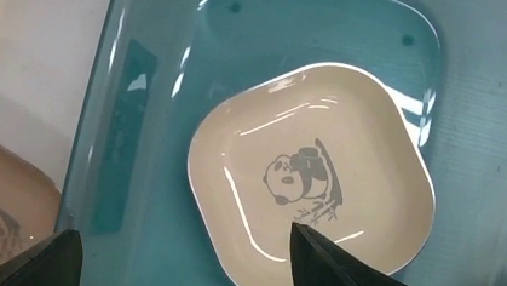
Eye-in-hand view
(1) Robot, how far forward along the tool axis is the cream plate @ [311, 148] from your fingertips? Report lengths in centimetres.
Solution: It's 14.8 cm.
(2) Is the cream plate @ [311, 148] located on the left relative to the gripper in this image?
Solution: No.
